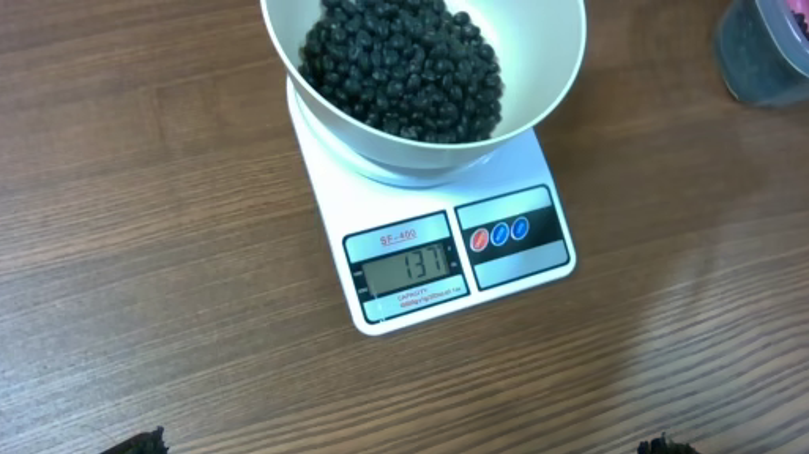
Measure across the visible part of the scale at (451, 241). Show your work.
True size ≈ 15.1 cm
Edges: (321, 212), (540, 147)
Size in the image = √((540 − 321)² + (212 − 147)²) = 228 px
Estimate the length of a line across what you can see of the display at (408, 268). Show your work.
True size ≈ 5.1 cm
Edges: (366, 281), (444, 258)
Size in the image = √((444 − 366)² + (281 − 258)²) = 81 px
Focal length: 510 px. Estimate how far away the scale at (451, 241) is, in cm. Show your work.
Distance from the camera = focal length × true size ÷ size in the image = 510 × 15.1 ÷ 228 = 33.8 cm
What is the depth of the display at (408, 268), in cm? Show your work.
Distance from the camera = focal length × true size ÷ size in the image = 510 × 5.1 ÷ 81 = 32.1 cm
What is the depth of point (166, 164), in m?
0.317
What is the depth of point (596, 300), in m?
0.352
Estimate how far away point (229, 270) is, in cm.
31.1
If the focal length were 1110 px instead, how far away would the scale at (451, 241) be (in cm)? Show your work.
Distance from the camera = focal length × true size ÷ size in the image = 1110 × 15.1 ÷ 228 = 73.5 cm
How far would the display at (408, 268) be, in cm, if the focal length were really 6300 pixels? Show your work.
Distance from the camera = focal length × true size ÷ size in the image = 6300 × 5.1 ÷ 81 = 396.7 cm
